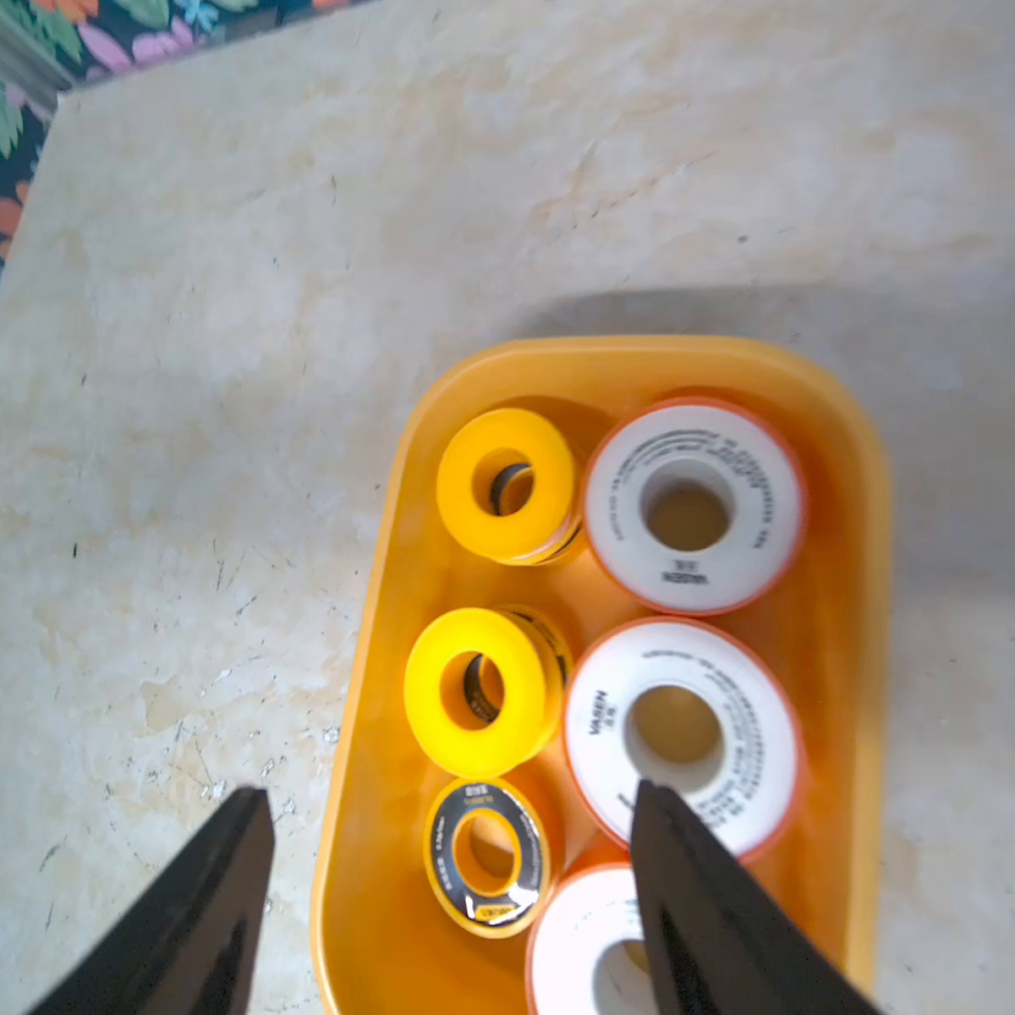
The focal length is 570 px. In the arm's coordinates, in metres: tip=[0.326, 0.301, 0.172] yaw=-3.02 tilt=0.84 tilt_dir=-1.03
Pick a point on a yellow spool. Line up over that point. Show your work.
Yellow spool: pixel (518, 523)
Spot straight below the gripper: (563, 749)
Error right in the image: about -0.014 m
Error up in the image: about 0.074 m
Image right, in the arm's axes = (cos(yaw), sin(yaw)) = (cos(-3.02), sin(-3.02)) = (-0.993, -0.121)
Image up, in the arm's axes = (-sin(yaw), cos(yaw)) = (0.121, -0.993)
Move = error right * image right + error up * image up = -0.014 * (-0.993, -0.121) + 0.074 * (0.121, -0.993) = (0.023, -0.072) m
New position = tip + move = (0.326, 0.301) + (0.023, -0.072) = (0.349, 0.229) m
Length of the move = sqrt(0.023^2 + (-0.072)^2) = 0.076 m
Already lined up (within 0.02 m)? 0.076 >= 0.02, so no
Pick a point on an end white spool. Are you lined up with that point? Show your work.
End white spool: pixel (586, 974)
Spot straight below the gripper: (563, 749)
Error right in the image: about 0.004 m
Error up in the image: about -0.059 m
Image right, in the arm's axes = (cos(yaw), sin(yaw)) = (cos(-3.02), sin(-3.02)) = (-0.993, -0.121)
Image up, in the arm's axes = (-sin(yaw), cos(yaw)) = (0.121, -0.993)
Move = error right * image right + error up * image up = 0.004 * (-0.993, -0.121) + (-0.059) * (0.121, -0.993) = (-0.011, 0.058) m
New position = tip + move = (0.326, 0.301) + (-0.011, 0.058) = (0.315, 0.359) m
Length of the move = sqrt((-0.011)^2 + 0.058^2) = 0.059 m
Lined up (within 0.02 m)? 0.059 >= 0.02, so no
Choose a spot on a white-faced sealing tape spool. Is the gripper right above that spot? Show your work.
White-faced sealing tape spool: pixel (693, 446)
Spot straight below the gripper: (563, 749)
Error right in the image: about 0.049 m
Error up in the image: about 0.093 m
Image right, in the arm's axes = (cos(yaw), sin(yaw)) = (cos(-3.02), sin(-3.02)) = (-0.993, -0.121)
Image up, in the arm's axes = (-sin(yaw), cos(yaw)) = (0.121, -0.993)
Move = error right * image right + error up * image up = 0.049 * (-0.993, -0.121) + 0.093 * (0.121, -0.993) = (-0.037, -0.098) m
New position = tip + move = (0.326, 0.301) + (-0.037, -0.098) = (0.289, 0.203) m
Length of the move = sqrt((-0.037)^2 + (-0.098)^2) = 0.105 m
Lined up (within 0.02 m)? 0.105 >= 0.02, so no
